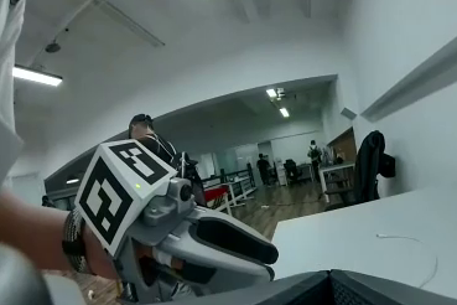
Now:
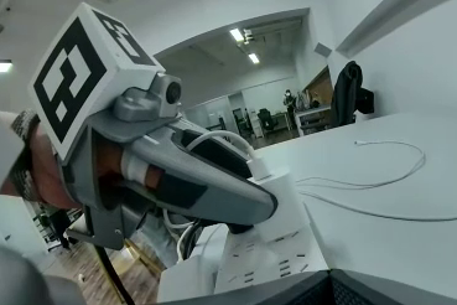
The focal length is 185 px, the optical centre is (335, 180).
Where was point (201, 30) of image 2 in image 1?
[238, 88]
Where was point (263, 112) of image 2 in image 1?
[289, 162]
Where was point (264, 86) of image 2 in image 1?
[292, 137]
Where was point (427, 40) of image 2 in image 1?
[446, 115]
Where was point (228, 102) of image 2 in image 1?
[257, 149]
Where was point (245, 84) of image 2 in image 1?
[275, 135]
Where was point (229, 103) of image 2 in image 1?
[258, 150]
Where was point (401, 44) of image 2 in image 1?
[422, 116]
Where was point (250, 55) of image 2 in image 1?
[281, 109]
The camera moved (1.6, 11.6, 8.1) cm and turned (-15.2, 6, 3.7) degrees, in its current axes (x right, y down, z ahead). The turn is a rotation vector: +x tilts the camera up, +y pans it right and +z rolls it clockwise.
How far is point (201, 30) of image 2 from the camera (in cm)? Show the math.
Match in image 1: (238, 88)
Lens distortion: too large to triangulate
Estimated depth: about 166.4 cm
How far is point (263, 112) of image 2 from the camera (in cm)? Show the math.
Match in image 1: (289, 162)
Lens distortion: too large to triangulate
Estimated depth: about 436.6 cm
